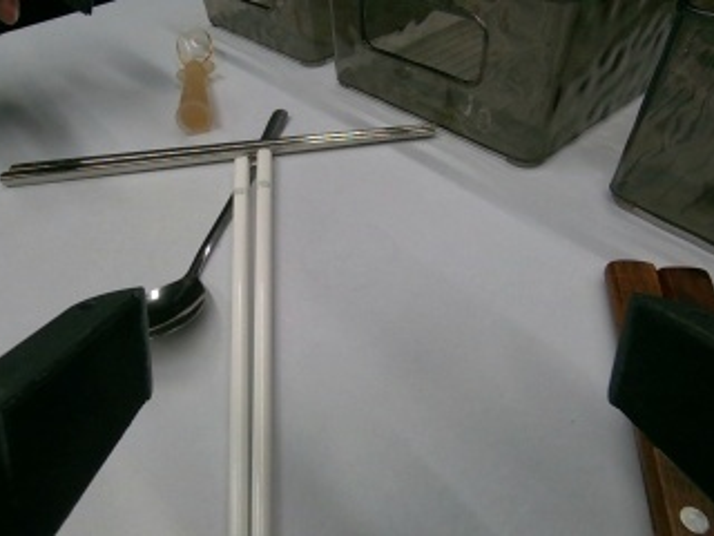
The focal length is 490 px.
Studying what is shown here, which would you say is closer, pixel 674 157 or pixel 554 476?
pixel 554 476

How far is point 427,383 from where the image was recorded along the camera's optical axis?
16.0 centimetres

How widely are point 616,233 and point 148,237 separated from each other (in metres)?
0.203

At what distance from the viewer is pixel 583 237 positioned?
0.200 meters

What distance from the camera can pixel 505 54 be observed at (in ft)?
0.693

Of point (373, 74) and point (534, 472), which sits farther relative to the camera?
point (373, 74)

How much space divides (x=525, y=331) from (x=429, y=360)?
1.39 inches

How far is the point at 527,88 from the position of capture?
0.696 feet

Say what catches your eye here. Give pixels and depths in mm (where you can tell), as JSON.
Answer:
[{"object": "white chopsticks", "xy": [251, 336], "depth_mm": 180}, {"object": "wooden handles", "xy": [657, 291]}]

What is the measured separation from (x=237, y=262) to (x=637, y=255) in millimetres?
158

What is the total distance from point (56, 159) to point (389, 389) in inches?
9.79

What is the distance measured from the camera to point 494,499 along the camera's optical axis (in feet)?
0.439

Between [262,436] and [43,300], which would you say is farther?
[43,300]

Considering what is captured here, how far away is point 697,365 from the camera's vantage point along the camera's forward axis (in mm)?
72

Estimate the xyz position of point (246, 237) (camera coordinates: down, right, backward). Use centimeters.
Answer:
(-1.3, -5.0, -21.5)

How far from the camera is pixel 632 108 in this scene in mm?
263

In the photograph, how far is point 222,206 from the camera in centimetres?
23.4

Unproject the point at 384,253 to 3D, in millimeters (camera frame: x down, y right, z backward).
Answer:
(-6, 11, -203)
